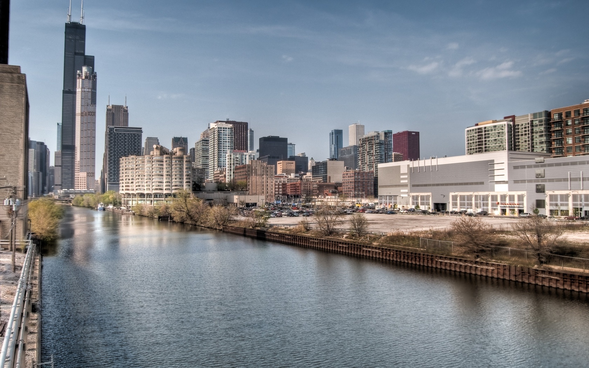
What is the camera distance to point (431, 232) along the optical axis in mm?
55469

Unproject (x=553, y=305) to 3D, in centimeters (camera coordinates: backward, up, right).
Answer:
(-3030, -893, 1906)

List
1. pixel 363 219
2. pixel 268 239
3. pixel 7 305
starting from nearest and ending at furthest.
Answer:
pixel 7 305 → pixel 363 219 → pixel 268 239

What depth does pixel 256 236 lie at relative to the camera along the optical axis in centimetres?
7812

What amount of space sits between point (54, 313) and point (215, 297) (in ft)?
37.5

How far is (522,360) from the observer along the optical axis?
21453 mm

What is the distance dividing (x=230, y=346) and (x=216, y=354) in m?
1.26

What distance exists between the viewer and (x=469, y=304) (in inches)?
1230

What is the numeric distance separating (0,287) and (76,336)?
5056mm

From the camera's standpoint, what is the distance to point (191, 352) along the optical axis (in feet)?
74.7

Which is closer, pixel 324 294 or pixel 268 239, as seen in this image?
pixel 324 294

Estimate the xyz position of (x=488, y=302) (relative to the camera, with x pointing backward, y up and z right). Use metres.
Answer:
(-31.45, -9.08, 14.81)

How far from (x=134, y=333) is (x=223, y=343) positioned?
5.84 m

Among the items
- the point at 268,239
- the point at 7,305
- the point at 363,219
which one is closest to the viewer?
the point at 7,305

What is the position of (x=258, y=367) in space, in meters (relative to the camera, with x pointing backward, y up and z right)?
(-20.89, -9.32, -1.84)

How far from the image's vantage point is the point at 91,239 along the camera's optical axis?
239 feet

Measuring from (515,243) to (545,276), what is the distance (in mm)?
9056

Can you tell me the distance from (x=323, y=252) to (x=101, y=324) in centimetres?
3668

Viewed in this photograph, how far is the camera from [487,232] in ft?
144

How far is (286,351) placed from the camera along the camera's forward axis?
75.0 ft

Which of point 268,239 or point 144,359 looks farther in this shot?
point 268,239

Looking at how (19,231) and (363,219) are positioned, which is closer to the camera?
(19,231)

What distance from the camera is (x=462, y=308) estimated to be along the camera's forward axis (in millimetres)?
30375
